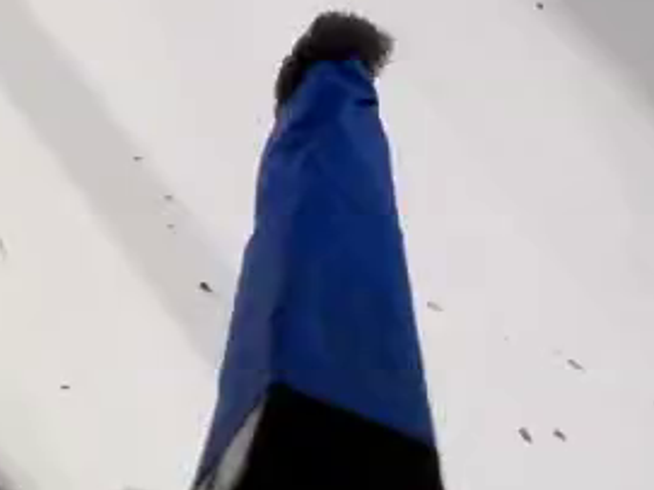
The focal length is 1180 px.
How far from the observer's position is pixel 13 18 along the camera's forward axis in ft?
1.03

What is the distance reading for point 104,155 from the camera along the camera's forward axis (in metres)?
0.32

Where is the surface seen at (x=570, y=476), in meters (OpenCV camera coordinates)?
(0.057, 0.054, 0.289)

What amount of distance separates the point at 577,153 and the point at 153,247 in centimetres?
13.7

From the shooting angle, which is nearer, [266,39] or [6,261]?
[266,39]

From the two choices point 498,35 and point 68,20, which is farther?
point 68,20

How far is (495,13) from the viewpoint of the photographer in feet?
0.77

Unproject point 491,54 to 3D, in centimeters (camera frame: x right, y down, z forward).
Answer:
(3.3, -3.9, 24.0)

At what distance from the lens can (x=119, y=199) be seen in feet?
1.09

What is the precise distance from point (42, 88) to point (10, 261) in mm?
76

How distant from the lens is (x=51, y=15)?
30.5 centimetres

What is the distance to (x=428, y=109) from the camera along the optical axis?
25.4 cm

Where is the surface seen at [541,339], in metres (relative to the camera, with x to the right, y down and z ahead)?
(0.048, 0.021, 0.273)

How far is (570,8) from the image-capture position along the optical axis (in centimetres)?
22.6

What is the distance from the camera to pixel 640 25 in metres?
0.22

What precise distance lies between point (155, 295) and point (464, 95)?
133 millimetres

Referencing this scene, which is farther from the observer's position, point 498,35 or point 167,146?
point 167,146

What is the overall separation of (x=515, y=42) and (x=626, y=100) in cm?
2.4

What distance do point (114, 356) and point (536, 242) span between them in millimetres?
163

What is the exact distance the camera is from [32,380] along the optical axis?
0.41 meters

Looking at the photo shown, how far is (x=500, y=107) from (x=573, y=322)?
0.05 metres
